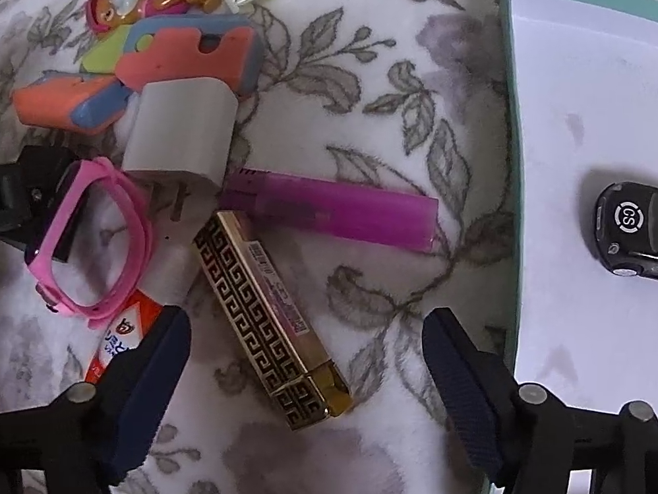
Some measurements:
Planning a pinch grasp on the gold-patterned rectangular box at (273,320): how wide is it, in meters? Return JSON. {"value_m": 0.023}
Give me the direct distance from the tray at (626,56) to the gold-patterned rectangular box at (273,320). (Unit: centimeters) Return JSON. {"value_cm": 20.3}
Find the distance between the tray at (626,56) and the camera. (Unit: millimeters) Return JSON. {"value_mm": 144}
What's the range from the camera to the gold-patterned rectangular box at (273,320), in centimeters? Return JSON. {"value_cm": 12.6}
